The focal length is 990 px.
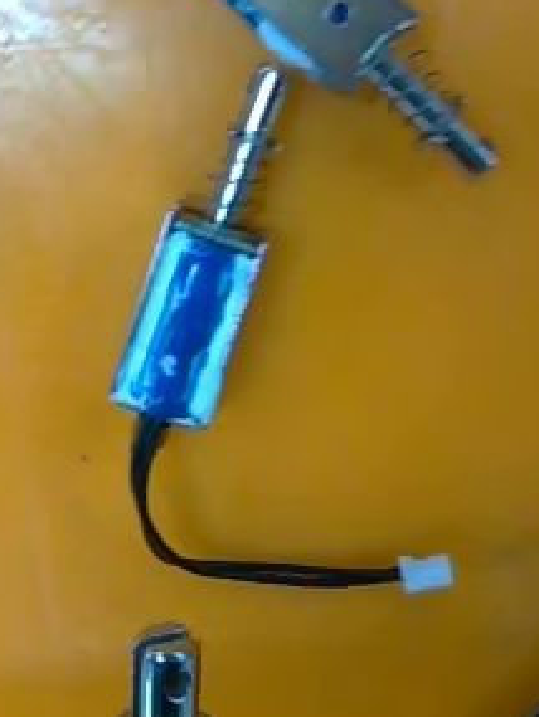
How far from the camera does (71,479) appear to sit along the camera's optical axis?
0.549 ft

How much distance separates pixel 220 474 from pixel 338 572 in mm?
28

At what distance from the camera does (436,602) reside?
180 mm

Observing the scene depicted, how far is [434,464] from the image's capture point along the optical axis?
0.172 metres

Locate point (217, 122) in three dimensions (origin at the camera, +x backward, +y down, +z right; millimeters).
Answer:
(-154, -35, -8)

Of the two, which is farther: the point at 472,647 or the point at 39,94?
the point at 472,647

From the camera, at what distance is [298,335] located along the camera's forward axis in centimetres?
16.4

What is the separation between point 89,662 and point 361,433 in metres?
0.066

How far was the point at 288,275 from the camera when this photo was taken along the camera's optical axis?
161mm

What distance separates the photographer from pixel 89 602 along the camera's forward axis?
17.4cm

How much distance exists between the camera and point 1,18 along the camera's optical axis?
0.147 meters

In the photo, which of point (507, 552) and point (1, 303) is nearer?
point (1, 303)

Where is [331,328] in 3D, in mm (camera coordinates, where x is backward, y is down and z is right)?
(-164, -5, 10)

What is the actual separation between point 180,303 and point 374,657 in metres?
0.080

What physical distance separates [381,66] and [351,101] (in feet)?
0.044

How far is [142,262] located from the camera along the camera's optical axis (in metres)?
0.158

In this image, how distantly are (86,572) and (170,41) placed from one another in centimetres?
8.9

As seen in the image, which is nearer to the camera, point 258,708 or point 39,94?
point 39,94

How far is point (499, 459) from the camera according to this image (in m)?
0.173

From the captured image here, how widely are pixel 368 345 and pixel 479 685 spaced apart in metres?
0.071

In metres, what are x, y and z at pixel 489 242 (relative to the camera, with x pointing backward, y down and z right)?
(-0.162, -0.018, 0.034)
